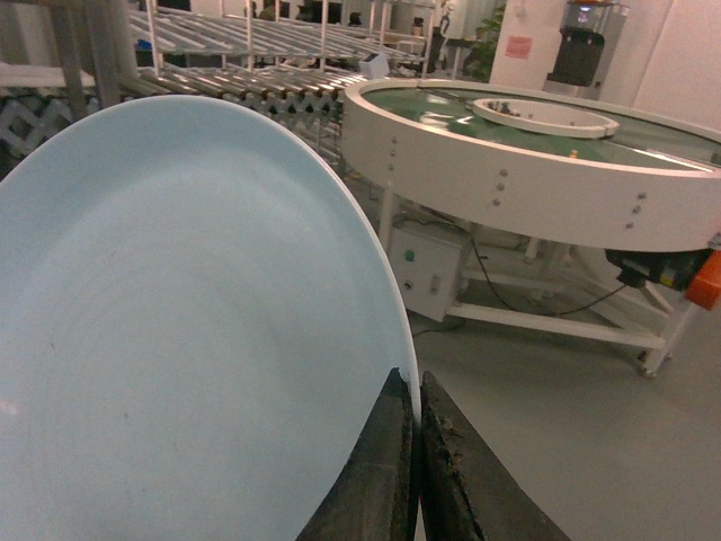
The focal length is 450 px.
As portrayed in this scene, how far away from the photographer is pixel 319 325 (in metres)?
0.123

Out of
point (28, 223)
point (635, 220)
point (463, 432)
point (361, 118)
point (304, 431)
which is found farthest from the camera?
point (361, 118)

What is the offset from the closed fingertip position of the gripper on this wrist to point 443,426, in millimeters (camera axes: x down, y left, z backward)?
(3, -4, 22)

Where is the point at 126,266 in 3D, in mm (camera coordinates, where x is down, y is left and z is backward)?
(-4, 79, -147)

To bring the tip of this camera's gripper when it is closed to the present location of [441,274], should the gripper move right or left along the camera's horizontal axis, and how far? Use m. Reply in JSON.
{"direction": "right", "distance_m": 0.250}

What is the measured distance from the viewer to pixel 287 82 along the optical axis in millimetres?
2233

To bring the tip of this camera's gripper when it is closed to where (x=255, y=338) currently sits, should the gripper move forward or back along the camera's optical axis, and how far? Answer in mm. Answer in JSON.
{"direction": "forward", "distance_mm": 29}

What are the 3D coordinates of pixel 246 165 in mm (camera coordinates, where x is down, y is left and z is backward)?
(-34, 36, -136)

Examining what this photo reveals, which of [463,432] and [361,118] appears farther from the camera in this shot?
[361,118]

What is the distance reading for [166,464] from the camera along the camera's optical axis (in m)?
0.130

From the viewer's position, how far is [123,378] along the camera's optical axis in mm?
140

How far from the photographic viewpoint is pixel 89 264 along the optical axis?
151 mm

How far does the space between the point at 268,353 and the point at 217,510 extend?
44 mm

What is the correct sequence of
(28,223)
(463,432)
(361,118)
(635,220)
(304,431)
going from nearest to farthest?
1. (463,432)
2. (304,431)
3. (28,223)
4. (635,220)
5. (361,118)

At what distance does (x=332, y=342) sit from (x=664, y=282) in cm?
175.3

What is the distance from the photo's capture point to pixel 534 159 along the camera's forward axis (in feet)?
4.097

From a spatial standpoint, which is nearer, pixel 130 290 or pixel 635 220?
pixel 130 290

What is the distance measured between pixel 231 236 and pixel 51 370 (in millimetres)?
74

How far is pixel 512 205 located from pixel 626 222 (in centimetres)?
32.8

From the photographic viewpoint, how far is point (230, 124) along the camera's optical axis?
0.431 ft

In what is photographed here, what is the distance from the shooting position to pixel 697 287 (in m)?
1.451

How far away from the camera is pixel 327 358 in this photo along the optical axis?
0.121 meters

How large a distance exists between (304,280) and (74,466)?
9.0 cm

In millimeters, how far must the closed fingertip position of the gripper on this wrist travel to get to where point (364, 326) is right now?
18

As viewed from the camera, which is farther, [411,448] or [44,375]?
[44,375]

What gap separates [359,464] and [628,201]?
141.9cm

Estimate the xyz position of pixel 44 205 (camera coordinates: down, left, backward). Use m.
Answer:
(-0.025, 0.108, -0.151)
